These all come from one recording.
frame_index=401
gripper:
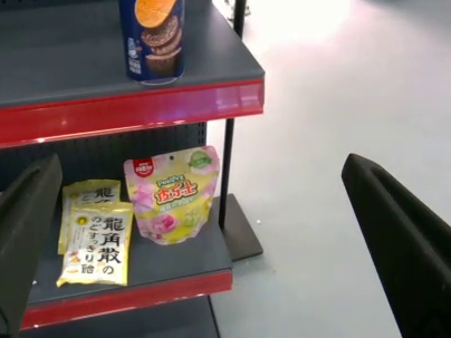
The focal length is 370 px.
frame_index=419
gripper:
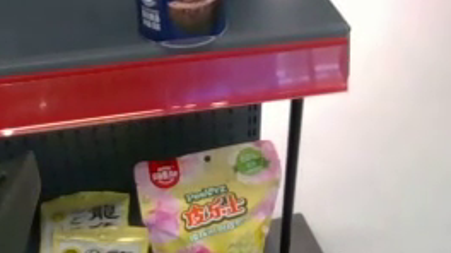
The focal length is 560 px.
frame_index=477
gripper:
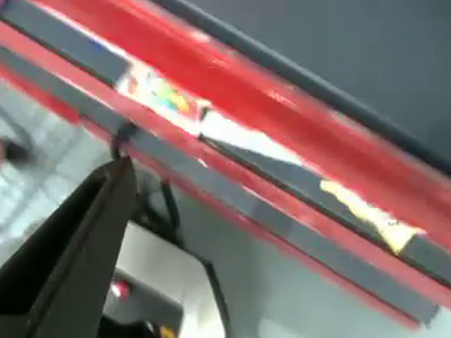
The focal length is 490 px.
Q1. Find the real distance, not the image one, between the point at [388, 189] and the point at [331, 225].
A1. ~42.6 cm

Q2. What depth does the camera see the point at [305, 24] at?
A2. ~22.2 cm

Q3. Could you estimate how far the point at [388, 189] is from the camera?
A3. ~21.7 cm

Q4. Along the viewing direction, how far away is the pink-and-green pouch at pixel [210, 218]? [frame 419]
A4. ~67.4 cm

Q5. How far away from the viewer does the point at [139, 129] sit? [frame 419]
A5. ~82.9 cm

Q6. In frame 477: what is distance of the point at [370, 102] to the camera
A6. ~21.1 cm

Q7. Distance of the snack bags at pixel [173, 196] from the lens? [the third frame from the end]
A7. ~67.5 cm

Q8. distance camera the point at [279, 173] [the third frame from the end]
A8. ~175.6 cm

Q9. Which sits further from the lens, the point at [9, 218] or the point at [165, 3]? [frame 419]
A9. the point at [165, 3]

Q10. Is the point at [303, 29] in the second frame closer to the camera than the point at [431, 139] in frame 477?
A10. no

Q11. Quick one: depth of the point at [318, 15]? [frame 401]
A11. ~313.3 cm

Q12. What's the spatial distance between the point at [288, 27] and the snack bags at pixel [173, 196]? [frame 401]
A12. ~258.6 cm

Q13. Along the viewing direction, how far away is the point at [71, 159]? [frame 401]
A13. ~79.5 cm

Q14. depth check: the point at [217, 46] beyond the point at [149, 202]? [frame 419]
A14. no

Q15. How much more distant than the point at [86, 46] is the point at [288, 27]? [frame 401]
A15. ~247.0 cm

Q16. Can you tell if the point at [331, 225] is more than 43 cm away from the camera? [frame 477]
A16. yes

